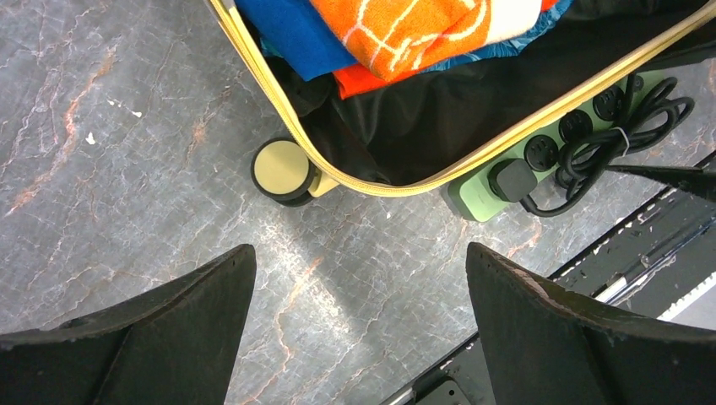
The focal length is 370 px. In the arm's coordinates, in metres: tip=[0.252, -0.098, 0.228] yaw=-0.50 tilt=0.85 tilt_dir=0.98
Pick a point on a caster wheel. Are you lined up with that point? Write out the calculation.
Caster wheel: at (282, 166)
Where the gripper would land if lowered straight down: (339, 215)
Gap right in the picture ~ -0.050 m
Gap up in the picture ~ 0.046 m
Picture right, in the arm's axes = (cos(yaw), sin(yaw)) = (cos(-0.50), sin(-0.50)) = (0.878, -0.479)
Picture up, in the arm's axes = (-sin(yaw), cos(yaw)) = (0.479, 0.878)
Move = gap right * picture right + gap up * picture up = -0.050 * (0.878, -0.479) + 0.046 * (0.479, 0.878) = (-0.022, 0.064) m
Goal = tip + move = (0.252, -0.098) + (-0.022, 0.064) = (0.230, -0.034) m
Distance to move = sqrt((-0.022)**2 + 0.064**2) = 0.068 m
Lined up (within 0.02 m)? 0.068 >= 0.02, so no
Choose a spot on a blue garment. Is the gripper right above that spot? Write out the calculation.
Blue garment: at (287, 20)
Where the gripper would land if lowered straight down: (339, 215)
Gap right in the picture ~ -0.041 m
Gap up in the picture ~ 0.154 m
Picture right, in the arm's axes = (cos(yaw), sin(yaw)) = (cos(-0.50), sin(-0.50)) = (0.878, -0.479)
Picture up, in the arm's axes = (-sin(yaw), cos(yaw)) = (0.479, 0.878)
Move = gap right * picture right + gap up * picture up = -0.041 * (0.878, -0.479) + 0.154 * (0.479, 0.878) = (0.038, 0.155) m
Goal = tip + move = (0.252, -0.098) + (0.038, 0.155) = (0.290, 0.057) m
Distance to move = sqrt(0.038**2 + 0.155**2) = 0.160 m
Lined up (within 0.02 m)? 0.160 >= 0.02, so no
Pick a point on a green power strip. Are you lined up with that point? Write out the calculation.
Green power strip: at (478, 204)
Where the gripper would land if lowered straight down: (339, 215)
Gap right in the picture ~ 0.133 m
Gap up in the picture ~ 0.010 m
Picture right, in the arm's axes = (cos(yaw), sin(yaw)) = (cos(-0.50), sin(-0.50)) = (0.878, -0.479)
Picture up, in the arm's axes = (-sin(yaw), cos(yaw)) = (0.479, 0.878)
Move = gap right * picture right + gap up * picture up = 0.133 * (0.878, -0.479) + 0.010 * (0.479, 0.878) = (0.122, -0.055) m
Goal = tip + move = (0.252, -0.098) + (0.122, -0.055) = (0.374, -0.153) m
Distance to move = sqrt(0.122**2 + (-0.055)**2) = 0.134 m
Lined up (within 0.02 m)? 0.134 >= 0.02, so no
